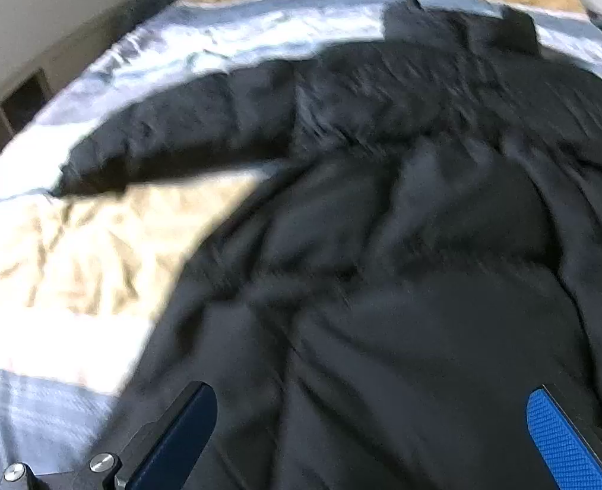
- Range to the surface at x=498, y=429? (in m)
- Approx. 0.117 metres
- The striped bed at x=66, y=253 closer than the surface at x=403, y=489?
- No
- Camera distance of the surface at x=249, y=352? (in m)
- Approx. 0.177 metres
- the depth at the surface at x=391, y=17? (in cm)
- Approx. 58.0 centimetres
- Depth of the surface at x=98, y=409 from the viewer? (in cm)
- Approx. 22.1 centimetres
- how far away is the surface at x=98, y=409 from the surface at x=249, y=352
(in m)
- Approx. 0.150 metres
